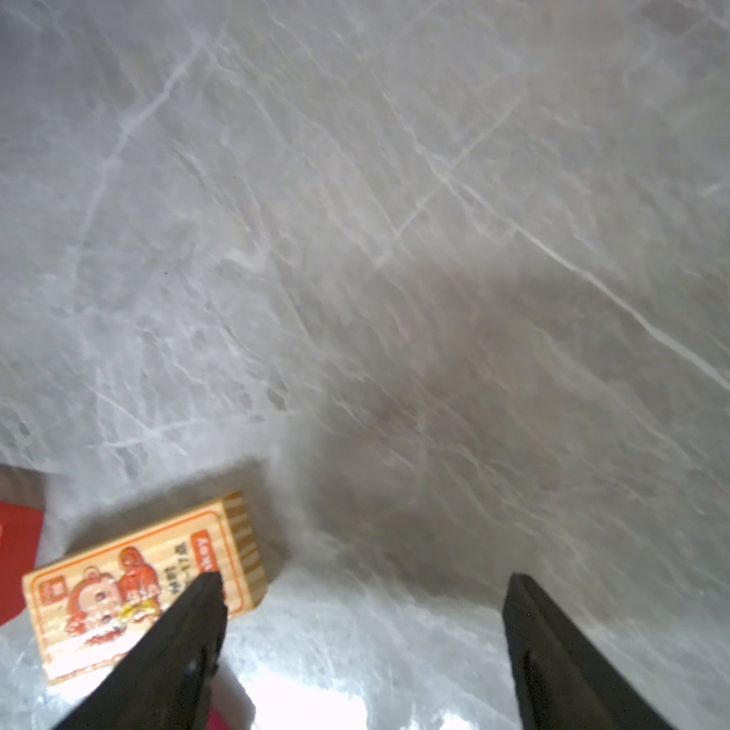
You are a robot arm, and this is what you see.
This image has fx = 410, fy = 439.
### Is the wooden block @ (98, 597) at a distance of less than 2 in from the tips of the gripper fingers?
no

